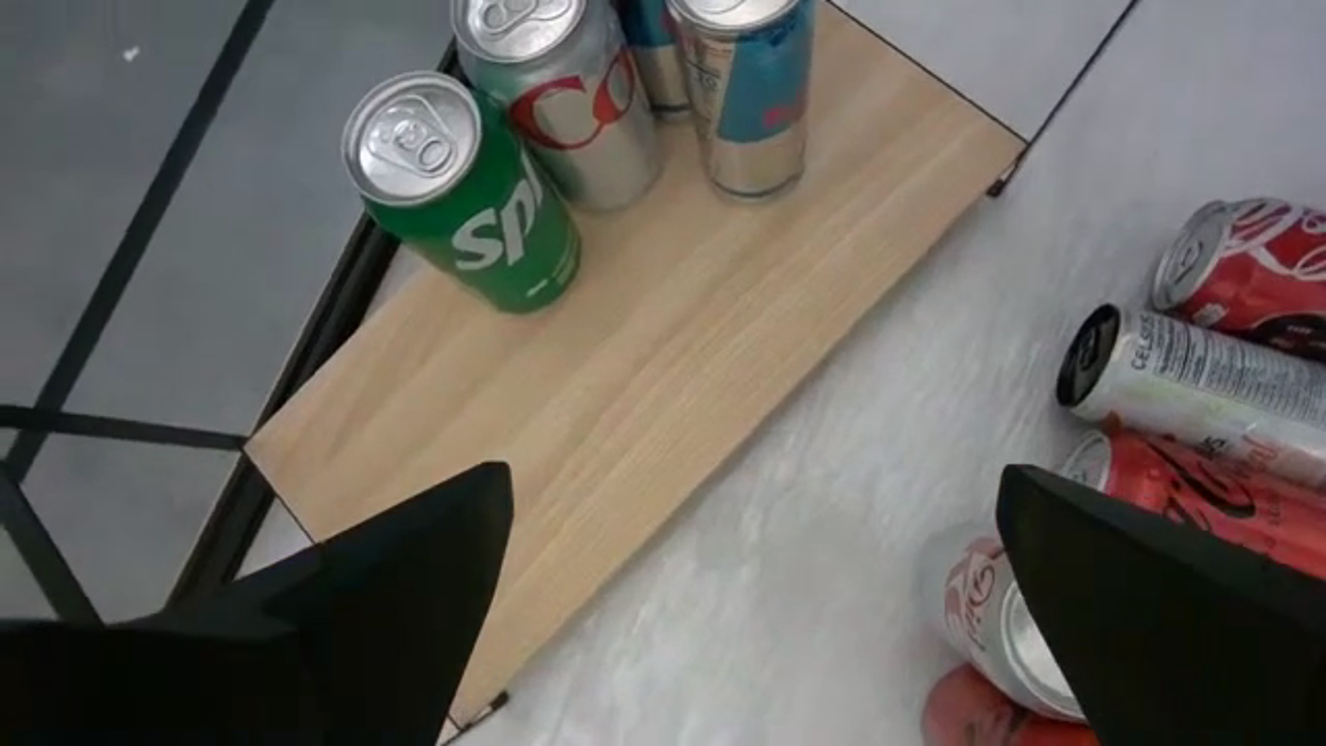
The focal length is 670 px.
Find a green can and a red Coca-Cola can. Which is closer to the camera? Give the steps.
Green can: at (463, 199), depth ≈ 24.4 cm
Red Coca-Cola can: at (1240, 272), depth ≈ 29.2 cm
Depths: 24.4 < 29.2
Closer: green can
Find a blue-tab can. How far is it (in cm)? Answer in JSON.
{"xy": [748, 38], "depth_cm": 22.3}
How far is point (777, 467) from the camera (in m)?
0.36
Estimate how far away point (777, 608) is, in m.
0.35
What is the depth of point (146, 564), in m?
1.39
